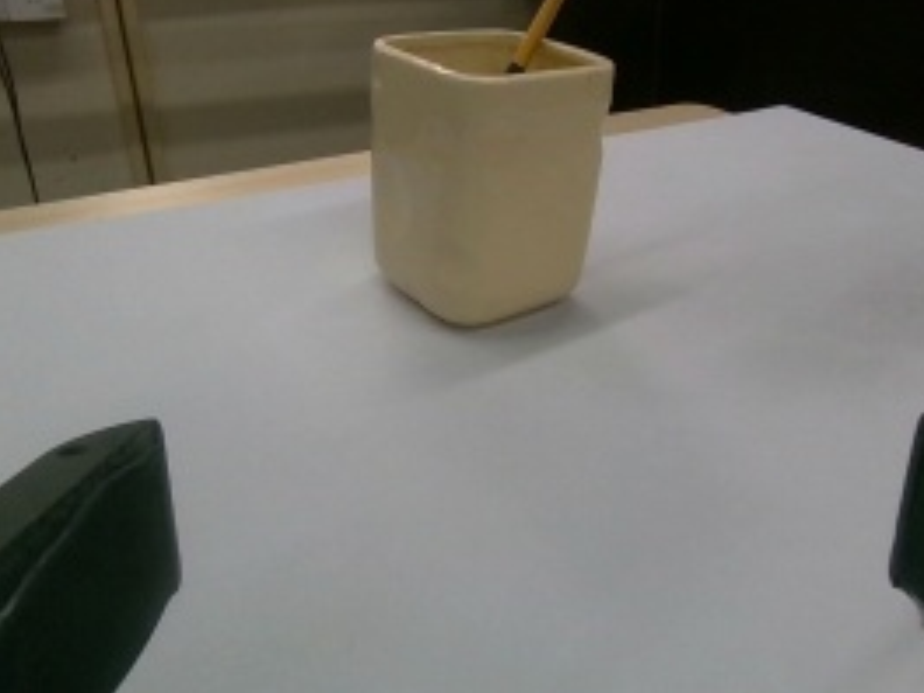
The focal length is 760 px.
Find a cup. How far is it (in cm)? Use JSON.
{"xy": [488, 169], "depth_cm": 29.4}
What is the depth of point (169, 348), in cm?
32.1
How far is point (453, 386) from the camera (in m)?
0.309
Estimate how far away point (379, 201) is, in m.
0.344
